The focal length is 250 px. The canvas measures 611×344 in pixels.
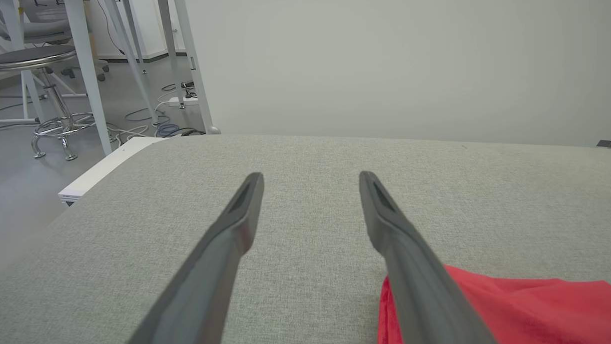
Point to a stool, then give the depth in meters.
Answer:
(32,56), 0.891 meters

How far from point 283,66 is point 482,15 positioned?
47.0 centimetres

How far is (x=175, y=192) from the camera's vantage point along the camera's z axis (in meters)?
0.340

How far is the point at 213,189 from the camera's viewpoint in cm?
34.3

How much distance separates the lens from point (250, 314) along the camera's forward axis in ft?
0.696

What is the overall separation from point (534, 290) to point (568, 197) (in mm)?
220

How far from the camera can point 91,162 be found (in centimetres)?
107.6

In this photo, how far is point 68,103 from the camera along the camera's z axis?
1.737 meters

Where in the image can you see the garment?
(507, 312)

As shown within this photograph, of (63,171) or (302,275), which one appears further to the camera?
(63,171)

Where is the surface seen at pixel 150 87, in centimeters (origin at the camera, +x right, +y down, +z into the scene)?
(-132.1, -71.7, 199.3)

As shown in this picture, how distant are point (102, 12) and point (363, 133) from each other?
330.6cm

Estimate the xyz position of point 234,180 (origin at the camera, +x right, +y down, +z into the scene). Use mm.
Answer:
(-104, 12, 356)

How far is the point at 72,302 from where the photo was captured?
0.218m

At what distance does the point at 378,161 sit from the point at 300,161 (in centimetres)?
12.9

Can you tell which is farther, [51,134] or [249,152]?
[51,134]

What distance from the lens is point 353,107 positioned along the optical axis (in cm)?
67.8

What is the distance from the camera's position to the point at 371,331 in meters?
0.203

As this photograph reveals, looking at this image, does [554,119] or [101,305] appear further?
[554,119]
